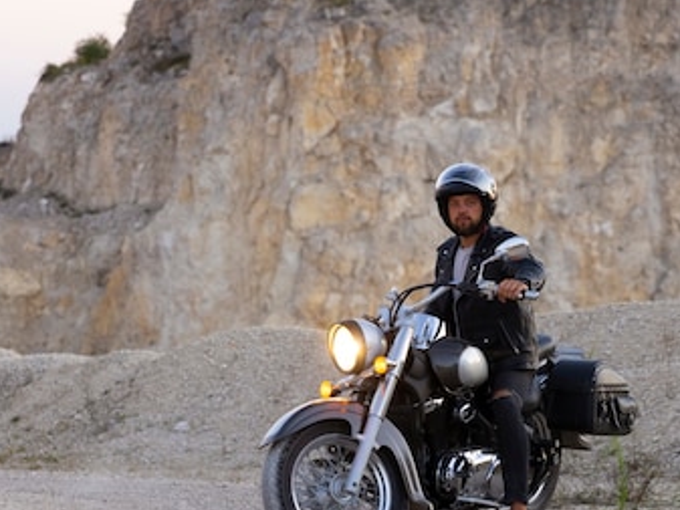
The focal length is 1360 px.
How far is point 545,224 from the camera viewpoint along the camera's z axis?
99.1 feet

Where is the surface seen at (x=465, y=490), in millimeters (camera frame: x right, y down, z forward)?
(645, 1216, 6954)

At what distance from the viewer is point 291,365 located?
1824 cm

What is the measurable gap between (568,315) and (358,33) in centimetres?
1341

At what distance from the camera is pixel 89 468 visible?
15.9 metres

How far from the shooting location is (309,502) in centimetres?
651

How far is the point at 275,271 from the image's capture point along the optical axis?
99.2 feet

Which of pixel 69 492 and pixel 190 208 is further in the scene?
pixel 190 208

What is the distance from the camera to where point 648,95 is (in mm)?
30771

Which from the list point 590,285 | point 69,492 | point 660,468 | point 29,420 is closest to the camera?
point 69,492

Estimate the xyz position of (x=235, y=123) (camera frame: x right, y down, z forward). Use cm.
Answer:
(-244, -304, 3182)

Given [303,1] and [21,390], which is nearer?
[21,390]

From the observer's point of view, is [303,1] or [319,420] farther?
[303,1]

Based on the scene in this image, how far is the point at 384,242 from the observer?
29.7m

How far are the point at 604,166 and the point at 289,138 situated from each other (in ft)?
23.2

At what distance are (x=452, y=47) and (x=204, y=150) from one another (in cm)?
627

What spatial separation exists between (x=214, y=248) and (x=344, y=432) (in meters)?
25.1

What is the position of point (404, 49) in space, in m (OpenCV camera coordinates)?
(1.43, -4.56, 30.42)

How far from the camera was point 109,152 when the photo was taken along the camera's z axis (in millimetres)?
35652

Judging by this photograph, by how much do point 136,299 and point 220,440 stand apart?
15256 mm

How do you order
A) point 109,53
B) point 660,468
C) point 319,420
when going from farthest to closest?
point 109,53 > point 660,468 > point 319,420

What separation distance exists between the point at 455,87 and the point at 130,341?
946cm

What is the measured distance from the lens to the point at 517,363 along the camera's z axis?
23.3 feet
